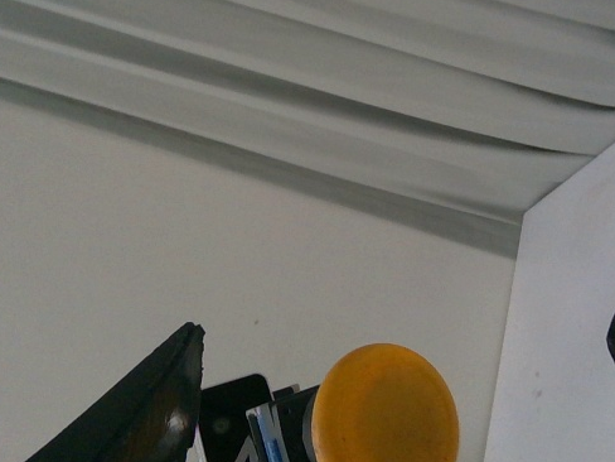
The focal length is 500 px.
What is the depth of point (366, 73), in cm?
61.9
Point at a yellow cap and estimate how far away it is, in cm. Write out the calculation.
Position in the image: (386, 433)
Edges: (311, 426), (458, 426)
Size in the image = 458 - 311 = 147 px
True size ≈ 3.1 cm
Depth = focal length · true size / size in the image = 500 · 3.1 / 147 = 10.5 cm
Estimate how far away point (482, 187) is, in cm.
86.5
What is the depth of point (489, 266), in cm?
92.9
